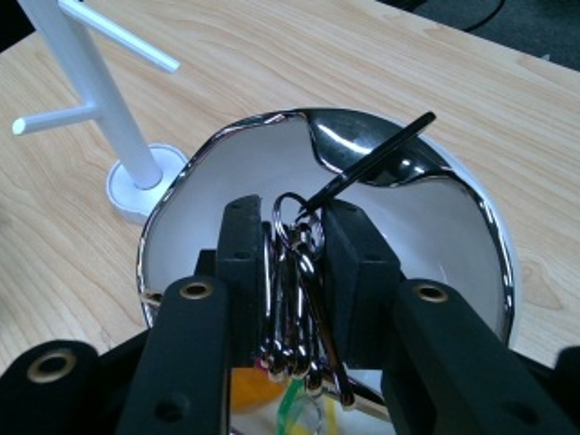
Prompt: Which object lies further away from the lens, the surface at <361, 19> or the bowl at pixel <455, 182>? Tell me briefly.
Response: The surface at <361, 19> lies farther out.

Prompt: Find out if the surface at <136, 223> is farther than 10 cm from the camera
Response: Yes.

Prompt: camera to the surface at <524, 173> distance pls
Tell me briefly.
Response: Approximately 25.7 cm.

Prompt: what is distance of the surface at <312, 309> to the camera
Tell me briefly.
Response: Looks like 8.9 cm.

Prompt: What's the length of the vector from the bowl at pixel <455, 182> to the surface at <191, 20>? Tell me briefly.
Response: Best guess: 33.9 cm.

Prompt: I need to know which is nearer the camera, the surface at <89, 392> or the surface at <191, 20>. Tell me briefly.
Response: The surface at <89, 392> sits closer.

Prompt: Guess how far the surface at <562, 174> is from the lens. Tell me briefly.
Response: It's 25.4 cm away.

Prompt: From the surface at <562, 174>, how far is the surface at <361, 19>? Tell me briefly.
Response: Roughly 20.3 cm in a straight line.

